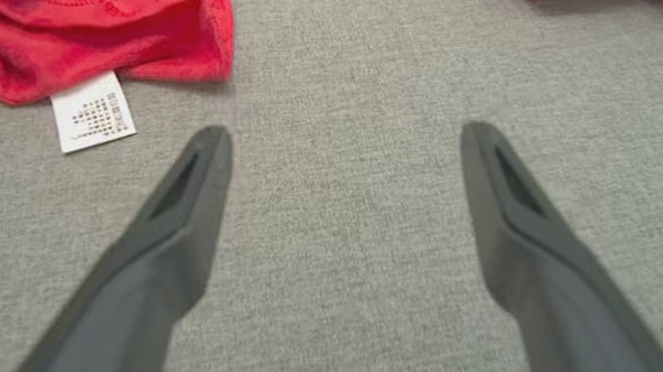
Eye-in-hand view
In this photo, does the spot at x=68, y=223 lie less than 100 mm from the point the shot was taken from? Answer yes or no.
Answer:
No.
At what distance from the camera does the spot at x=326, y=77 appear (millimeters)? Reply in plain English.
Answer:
Seen from the camera, the spot at x=326, y=77 lies at a depth of 225 mm.
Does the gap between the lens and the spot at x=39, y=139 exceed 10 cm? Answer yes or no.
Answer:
Yes.
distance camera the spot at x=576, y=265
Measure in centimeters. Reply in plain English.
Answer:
The distance between the lens and the spot at x=576, y=265 is 7.8 cm.
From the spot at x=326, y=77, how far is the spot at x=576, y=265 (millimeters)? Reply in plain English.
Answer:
The spot at x=326, y=77 and the spot at x=576, y=265 sit about 159 mm from each other.
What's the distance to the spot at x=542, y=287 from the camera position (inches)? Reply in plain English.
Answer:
The spot at x=542, y=287 appears at a camera distance of 3.1 in.
